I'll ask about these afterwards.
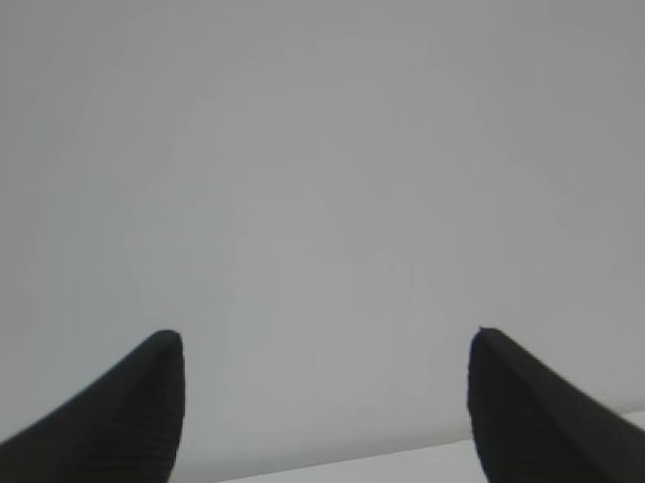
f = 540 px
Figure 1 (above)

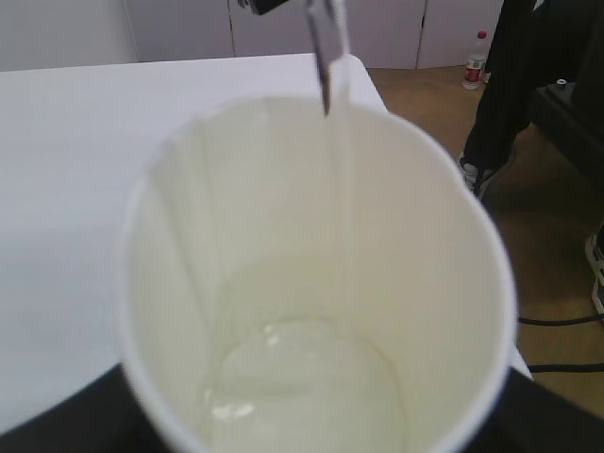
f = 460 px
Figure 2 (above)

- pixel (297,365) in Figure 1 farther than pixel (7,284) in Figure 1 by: 0.088 m
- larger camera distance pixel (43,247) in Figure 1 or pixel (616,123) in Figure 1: Pixel (616,123) in Figure 1
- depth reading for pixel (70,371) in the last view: 0.227 m
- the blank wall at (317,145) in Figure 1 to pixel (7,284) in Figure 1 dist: 0.298 m
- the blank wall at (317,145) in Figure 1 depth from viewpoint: 0.499 m
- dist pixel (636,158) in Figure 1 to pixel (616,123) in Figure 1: 0.048 m
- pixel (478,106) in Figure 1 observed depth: 0.524 m
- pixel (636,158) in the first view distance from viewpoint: 0.582 m
